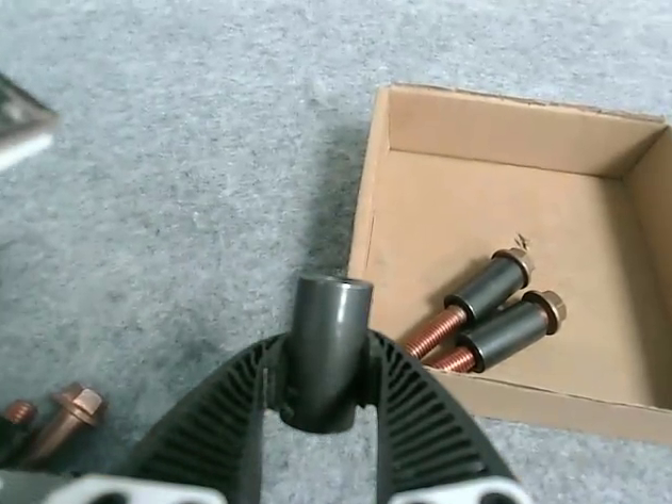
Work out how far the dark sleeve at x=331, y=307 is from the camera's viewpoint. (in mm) 103 millimetres
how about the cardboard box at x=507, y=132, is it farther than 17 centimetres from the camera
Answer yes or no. Yes
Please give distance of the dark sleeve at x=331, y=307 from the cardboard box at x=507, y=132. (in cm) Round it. 19 centimetres
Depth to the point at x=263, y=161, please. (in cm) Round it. 26 centimetres
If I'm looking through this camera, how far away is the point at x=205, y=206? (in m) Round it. 0.24 metres
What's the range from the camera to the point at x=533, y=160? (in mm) 259 millimetres
